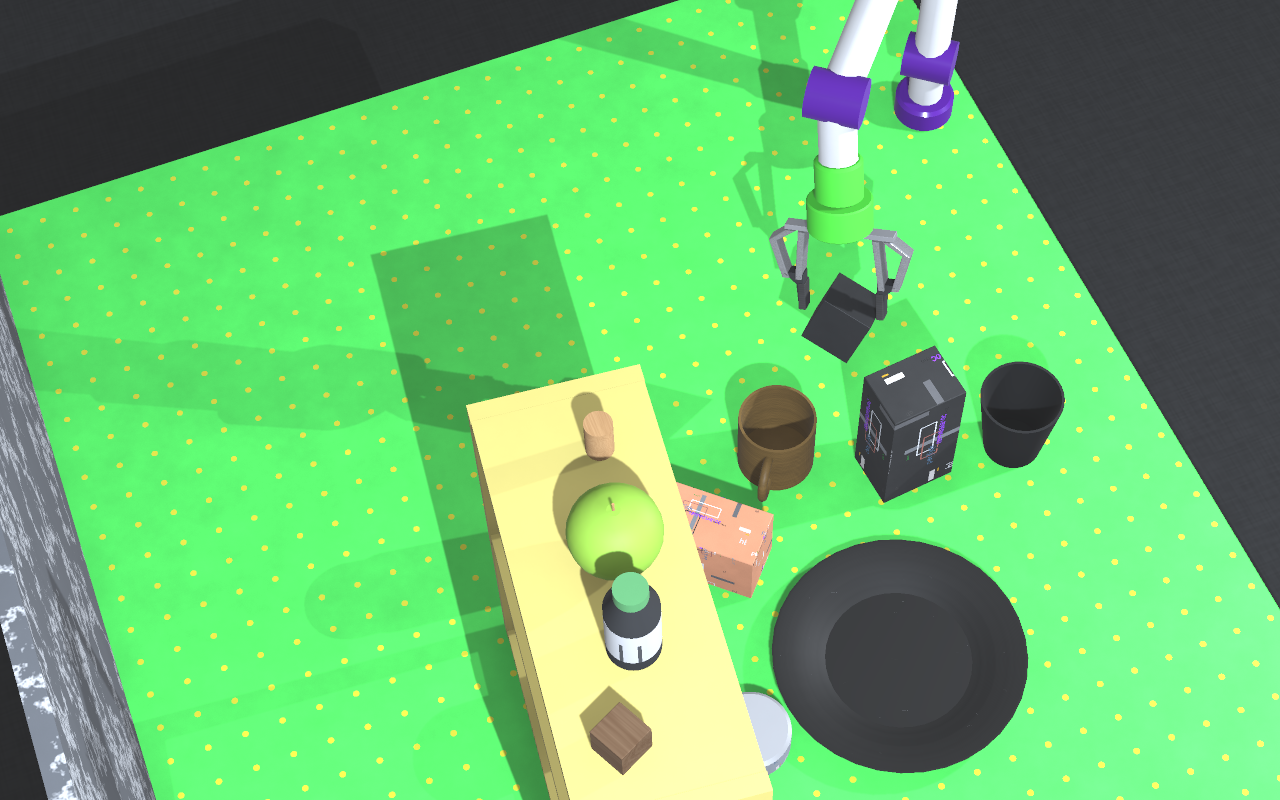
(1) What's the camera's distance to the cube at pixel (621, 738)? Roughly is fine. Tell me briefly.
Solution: The camera is 1.8 meters from the cube at pixel (621, 738).
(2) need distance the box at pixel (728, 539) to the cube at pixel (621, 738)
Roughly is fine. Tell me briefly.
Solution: Close to 0.6 meters.
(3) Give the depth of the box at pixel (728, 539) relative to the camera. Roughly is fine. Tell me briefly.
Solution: I'd say 2.4 meters.
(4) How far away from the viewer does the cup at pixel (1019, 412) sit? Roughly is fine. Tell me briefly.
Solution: I'd estimate 2.5 meters.
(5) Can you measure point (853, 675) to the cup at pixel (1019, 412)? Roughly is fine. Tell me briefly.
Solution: About 0.4 meters, straight-line.
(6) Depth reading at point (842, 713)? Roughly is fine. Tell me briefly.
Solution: 2.3 meters from the camera.
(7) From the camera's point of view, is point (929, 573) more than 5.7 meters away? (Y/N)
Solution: N.
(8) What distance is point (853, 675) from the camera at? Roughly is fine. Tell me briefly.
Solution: The depth is 2.4 meters.
